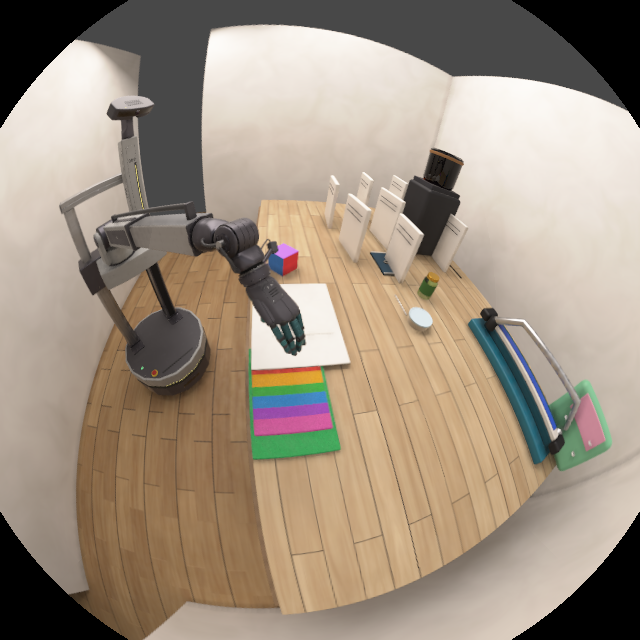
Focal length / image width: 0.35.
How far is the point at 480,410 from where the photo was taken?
0.660 metres

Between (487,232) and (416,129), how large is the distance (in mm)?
1356

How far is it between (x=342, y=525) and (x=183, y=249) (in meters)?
0.766

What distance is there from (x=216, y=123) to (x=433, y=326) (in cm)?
238.2

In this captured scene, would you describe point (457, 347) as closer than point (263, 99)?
Yes

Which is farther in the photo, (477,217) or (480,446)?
(477,217)

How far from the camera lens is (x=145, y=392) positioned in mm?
1188

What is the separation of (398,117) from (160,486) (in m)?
3.563

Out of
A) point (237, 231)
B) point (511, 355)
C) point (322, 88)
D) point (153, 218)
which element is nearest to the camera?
point (237, 231)

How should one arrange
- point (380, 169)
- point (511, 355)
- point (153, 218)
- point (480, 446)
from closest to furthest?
point (153, 218) < point (480, 446) < point (511, 355) < point (380, 169)

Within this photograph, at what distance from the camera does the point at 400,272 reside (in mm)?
1077

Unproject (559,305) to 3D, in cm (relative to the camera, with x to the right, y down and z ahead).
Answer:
(156.8, -9.5, 86.4)

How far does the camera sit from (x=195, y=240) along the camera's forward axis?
384mm

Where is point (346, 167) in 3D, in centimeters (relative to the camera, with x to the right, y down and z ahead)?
(27.3, -157.4, 193.9)

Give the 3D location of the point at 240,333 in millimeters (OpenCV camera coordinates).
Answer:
(-618, 105, 1670)

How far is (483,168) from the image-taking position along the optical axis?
1.272 meters

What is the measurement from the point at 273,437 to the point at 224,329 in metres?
1.320

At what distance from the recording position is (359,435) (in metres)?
0.580

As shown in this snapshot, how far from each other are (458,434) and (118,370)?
2.144m

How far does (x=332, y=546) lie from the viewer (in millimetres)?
355

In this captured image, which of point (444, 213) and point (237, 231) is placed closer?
point (237, 231)

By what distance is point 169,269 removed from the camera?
2.076 m

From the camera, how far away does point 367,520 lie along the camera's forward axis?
1.346 feet
